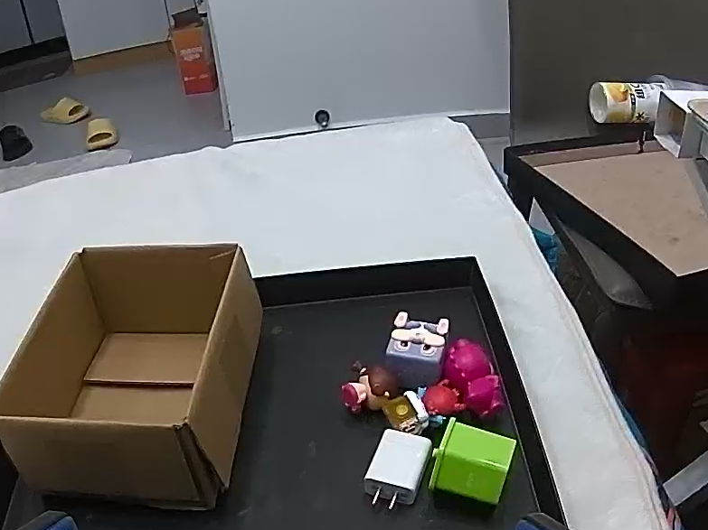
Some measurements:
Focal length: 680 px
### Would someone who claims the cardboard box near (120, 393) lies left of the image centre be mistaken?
No.

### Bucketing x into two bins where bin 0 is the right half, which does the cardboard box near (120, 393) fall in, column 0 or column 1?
Column 1.

